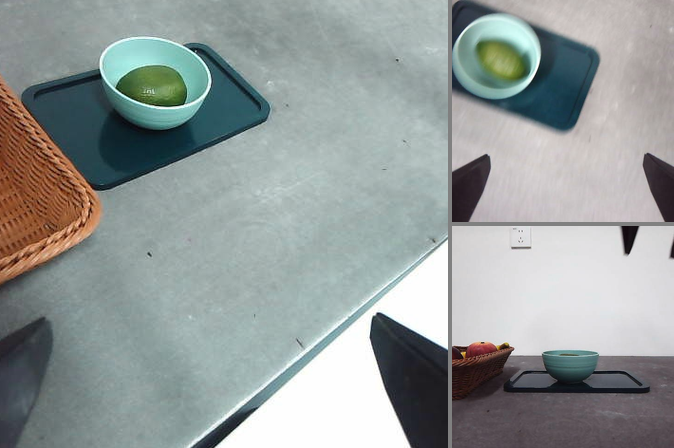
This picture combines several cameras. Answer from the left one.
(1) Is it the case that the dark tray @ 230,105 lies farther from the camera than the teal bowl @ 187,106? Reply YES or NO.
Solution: YES
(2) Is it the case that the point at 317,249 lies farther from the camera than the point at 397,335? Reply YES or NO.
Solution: YES
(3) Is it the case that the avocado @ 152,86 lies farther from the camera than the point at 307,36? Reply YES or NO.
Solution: NO
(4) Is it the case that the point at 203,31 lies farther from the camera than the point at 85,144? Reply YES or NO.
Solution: YES
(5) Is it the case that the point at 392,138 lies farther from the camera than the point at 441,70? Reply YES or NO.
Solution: NO
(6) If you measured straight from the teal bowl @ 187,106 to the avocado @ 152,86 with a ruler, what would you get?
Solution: Approx. 51 mm
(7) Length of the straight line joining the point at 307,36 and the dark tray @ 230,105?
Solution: Approx. 240 mm
